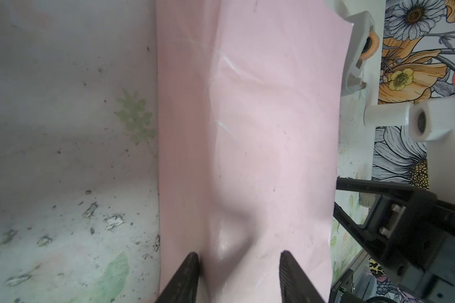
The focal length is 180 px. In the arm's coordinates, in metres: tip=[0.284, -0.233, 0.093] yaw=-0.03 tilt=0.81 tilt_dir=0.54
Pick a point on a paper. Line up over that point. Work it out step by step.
Paper: at (268, 128)
Spot straight below the gripper: (234, 261)
Error right in the image ≈ 0.020 m
Error up in the image ≈ 0.066 m
Image right, in the arm's axes = (cos(yaw), sin(yaw)) = (cos(-0.03), sin(-0.03)) = (1.000, -0.030)
Image up, in the arm's axes = (-sin(yaw), cos(yaw)) = (0.030, 1.000)
Move = error right × image right + error up × image up = 0.020 × (1.000, -0.030) + 0.066 × (0.030, 1.000) = (0.022, 0.065) m
Target = tip + move = (0.284, -0.233) + (0.022, 0.065) = (0.306, -0.168) m
Distance to move = √(0.022² + 0.065²) = 0.069 m
Already lined up (within 0.02 m)? 0.069 ≥ 0.02, so no
